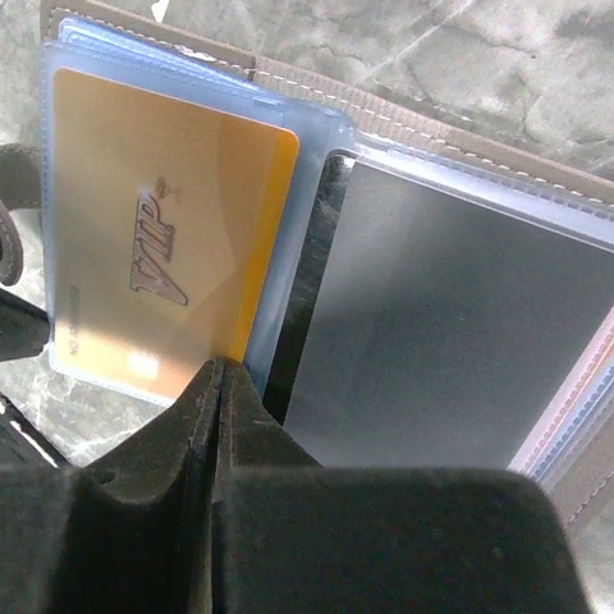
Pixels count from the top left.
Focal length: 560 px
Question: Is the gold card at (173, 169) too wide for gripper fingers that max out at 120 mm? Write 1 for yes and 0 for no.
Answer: 0

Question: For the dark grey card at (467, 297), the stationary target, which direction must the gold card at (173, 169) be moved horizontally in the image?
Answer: right

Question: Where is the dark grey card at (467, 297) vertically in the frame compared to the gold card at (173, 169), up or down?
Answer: down

